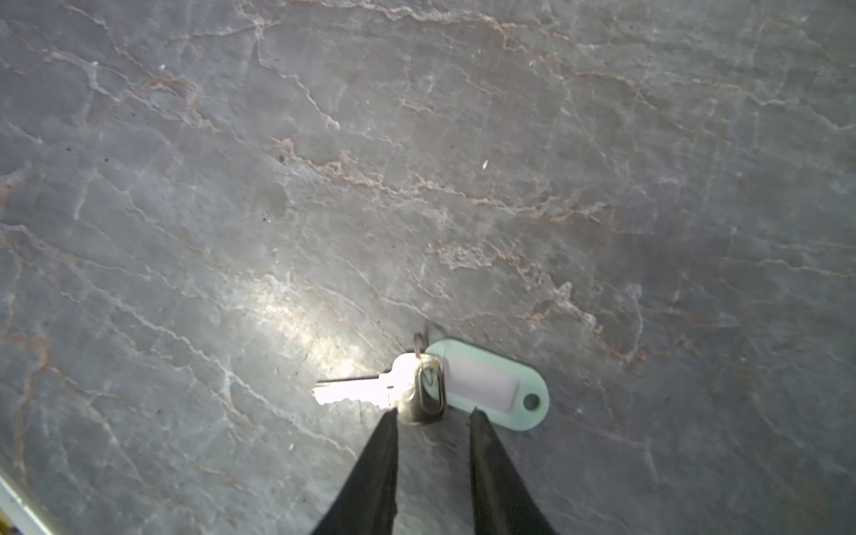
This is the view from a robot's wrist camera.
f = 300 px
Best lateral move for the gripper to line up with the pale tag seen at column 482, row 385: right.
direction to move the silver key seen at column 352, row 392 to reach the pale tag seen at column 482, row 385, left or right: right
